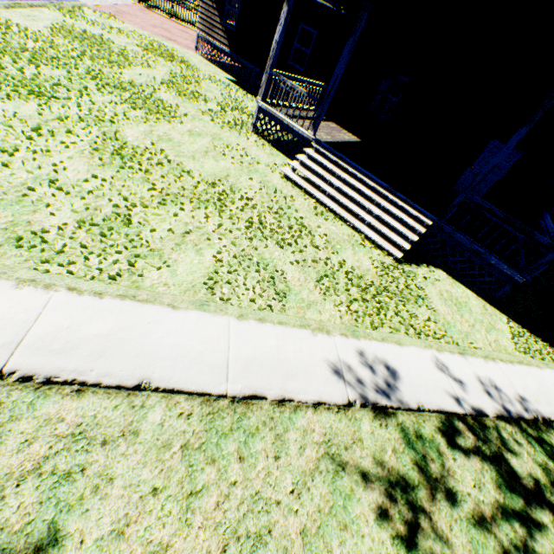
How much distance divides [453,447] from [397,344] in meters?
1.68

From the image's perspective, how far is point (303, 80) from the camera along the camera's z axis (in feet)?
36.0

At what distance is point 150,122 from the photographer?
798cm

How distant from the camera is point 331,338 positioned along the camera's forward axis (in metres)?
4.61

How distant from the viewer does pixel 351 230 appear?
7.91m

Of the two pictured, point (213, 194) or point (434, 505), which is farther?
point (213, 194)

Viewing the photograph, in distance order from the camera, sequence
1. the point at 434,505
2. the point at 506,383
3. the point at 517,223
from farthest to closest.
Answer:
the point at 517,223, the point at 506,383, the point at 434,505

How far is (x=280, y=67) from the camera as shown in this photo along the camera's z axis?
14.2 metres

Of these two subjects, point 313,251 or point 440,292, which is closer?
point 313,251

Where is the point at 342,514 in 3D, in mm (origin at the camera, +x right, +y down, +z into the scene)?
(690, 2508, 2924)

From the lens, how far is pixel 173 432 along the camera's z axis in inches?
113

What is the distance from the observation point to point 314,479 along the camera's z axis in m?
3.05

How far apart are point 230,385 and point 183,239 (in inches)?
112

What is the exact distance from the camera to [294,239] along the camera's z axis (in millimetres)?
6395

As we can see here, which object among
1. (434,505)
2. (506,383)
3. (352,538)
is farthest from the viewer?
(506,383)

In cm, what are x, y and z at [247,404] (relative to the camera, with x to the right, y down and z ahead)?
(-36, 155, 335)

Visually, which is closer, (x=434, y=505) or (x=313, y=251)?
(x=434, y=505)

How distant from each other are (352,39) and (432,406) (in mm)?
9217

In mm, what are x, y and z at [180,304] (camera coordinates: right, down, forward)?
(-1390, 393, 3990)

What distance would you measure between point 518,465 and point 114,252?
7.02m

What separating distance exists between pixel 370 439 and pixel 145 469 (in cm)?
269

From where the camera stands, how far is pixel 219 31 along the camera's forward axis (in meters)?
15.6

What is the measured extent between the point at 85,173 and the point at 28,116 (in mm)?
2311
